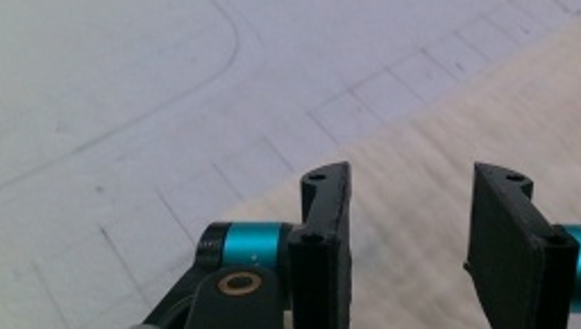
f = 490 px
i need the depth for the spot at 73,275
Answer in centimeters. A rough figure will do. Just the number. 15
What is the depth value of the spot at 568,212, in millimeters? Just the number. 141
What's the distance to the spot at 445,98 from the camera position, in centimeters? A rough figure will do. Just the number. 18
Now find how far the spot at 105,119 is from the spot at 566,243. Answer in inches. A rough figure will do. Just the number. 6
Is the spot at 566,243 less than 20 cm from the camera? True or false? true
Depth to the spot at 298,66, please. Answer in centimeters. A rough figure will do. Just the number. 20
